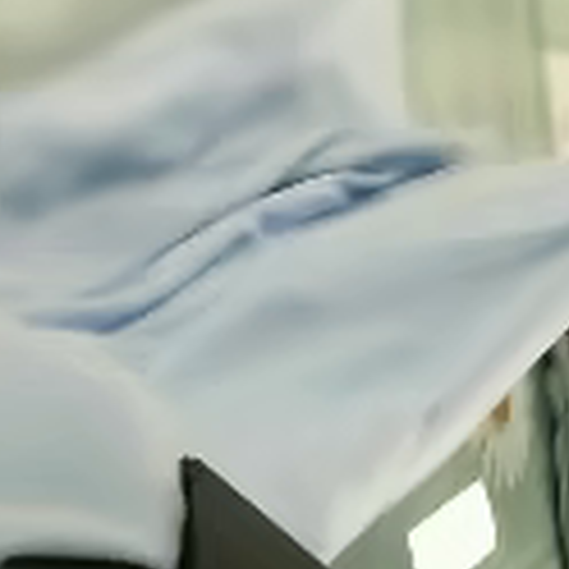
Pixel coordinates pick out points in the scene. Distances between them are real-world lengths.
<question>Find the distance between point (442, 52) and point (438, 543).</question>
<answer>30.4 centimetres</answer>
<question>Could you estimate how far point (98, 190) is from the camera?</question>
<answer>44.1 centimetres</answer>
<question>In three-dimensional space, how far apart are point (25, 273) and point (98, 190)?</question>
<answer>5.4 centimetres</answer>
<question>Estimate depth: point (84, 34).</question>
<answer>44.4 centimetres</answer>
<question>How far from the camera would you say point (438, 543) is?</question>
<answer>67.8 centimetres</answer>
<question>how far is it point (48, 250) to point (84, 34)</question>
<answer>9.3 centimetres</answer>
